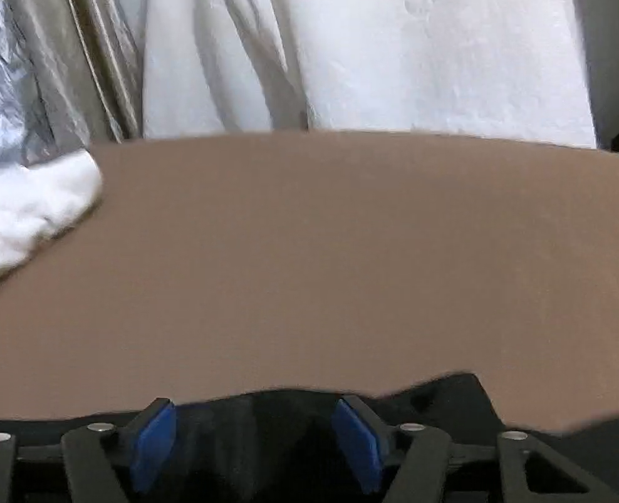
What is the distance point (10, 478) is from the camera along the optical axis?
6.2 centimetres

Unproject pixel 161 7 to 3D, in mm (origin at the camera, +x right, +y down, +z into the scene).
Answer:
(-257, -464, 775)

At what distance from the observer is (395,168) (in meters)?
0.487

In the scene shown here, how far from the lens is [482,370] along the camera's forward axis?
249 mm

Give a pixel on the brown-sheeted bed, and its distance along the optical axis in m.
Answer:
[354, 269], 0.348 m

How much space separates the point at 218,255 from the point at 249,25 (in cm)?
50.0

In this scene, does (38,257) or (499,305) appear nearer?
(499,305)

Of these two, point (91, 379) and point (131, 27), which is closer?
point (91, 379)

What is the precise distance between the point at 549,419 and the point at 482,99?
0.639 meters

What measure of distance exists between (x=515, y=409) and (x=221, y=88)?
719 mm

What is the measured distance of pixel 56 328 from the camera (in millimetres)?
336

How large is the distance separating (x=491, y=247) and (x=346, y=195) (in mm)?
154

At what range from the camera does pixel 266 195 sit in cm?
47.5

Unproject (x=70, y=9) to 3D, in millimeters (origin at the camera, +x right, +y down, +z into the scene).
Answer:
(-597, -664, 1021)

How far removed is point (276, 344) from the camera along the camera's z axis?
29.0cm

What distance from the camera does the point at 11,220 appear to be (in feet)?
1.359

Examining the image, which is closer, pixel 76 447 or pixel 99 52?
pixel 76 447

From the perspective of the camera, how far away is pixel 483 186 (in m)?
0.433
